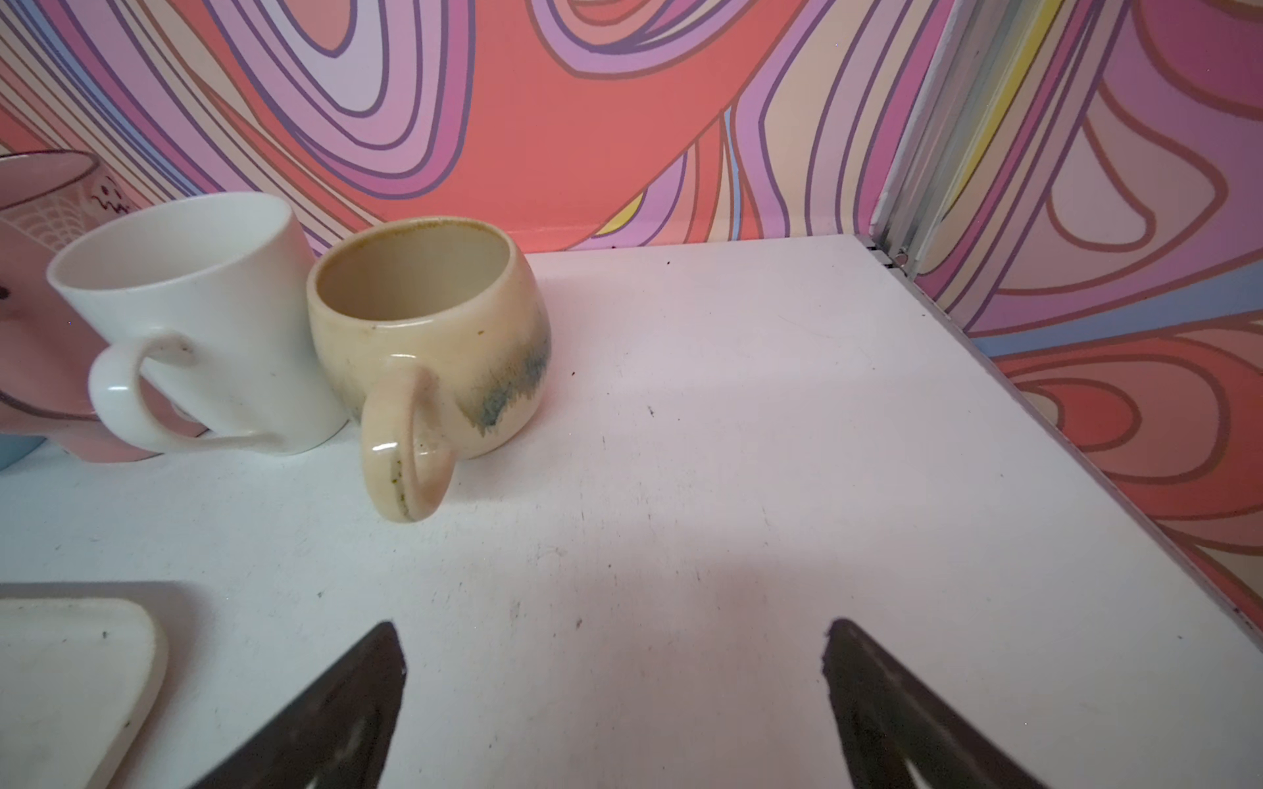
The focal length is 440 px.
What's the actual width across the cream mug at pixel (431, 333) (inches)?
3.4
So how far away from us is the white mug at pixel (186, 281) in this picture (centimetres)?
15.4
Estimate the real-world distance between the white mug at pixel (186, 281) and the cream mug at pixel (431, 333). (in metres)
0.085
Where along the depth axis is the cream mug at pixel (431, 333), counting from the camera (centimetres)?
16.0
